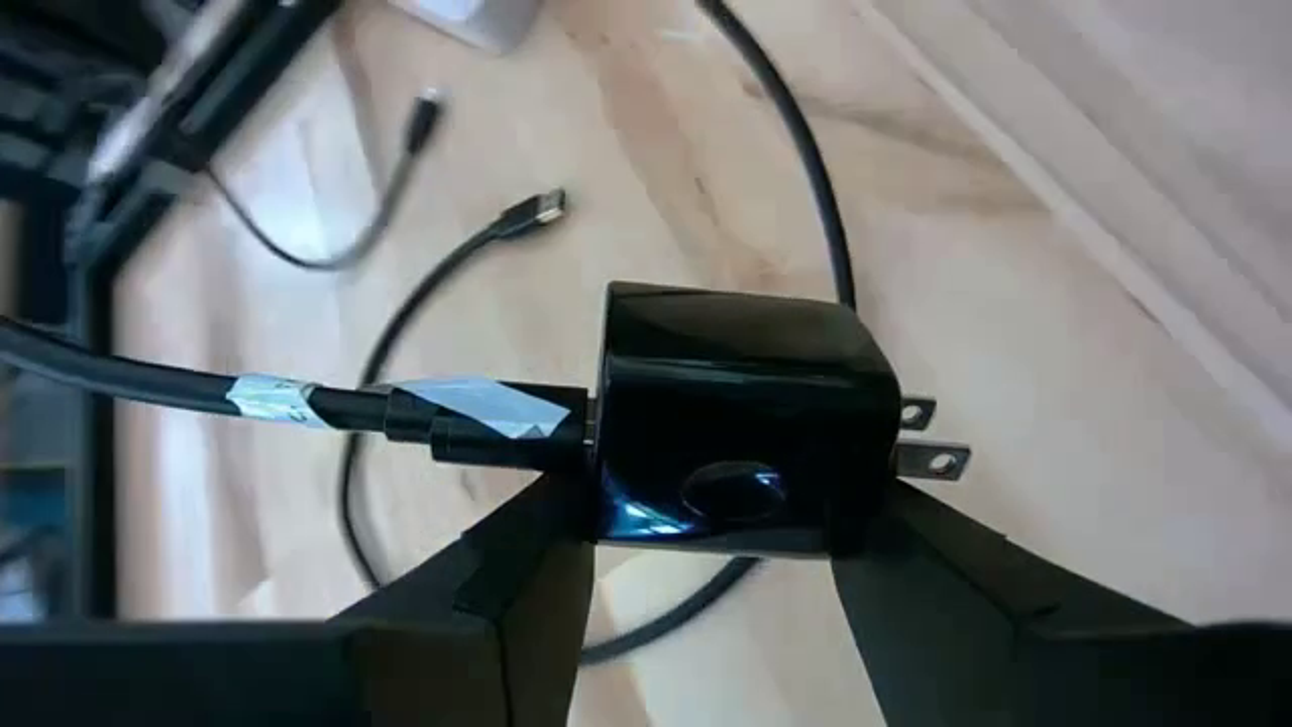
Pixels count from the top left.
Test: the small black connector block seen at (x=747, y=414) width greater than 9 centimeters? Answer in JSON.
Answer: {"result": false}
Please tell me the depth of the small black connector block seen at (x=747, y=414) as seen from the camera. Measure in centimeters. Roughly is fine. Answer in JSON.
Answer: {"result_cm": 8}
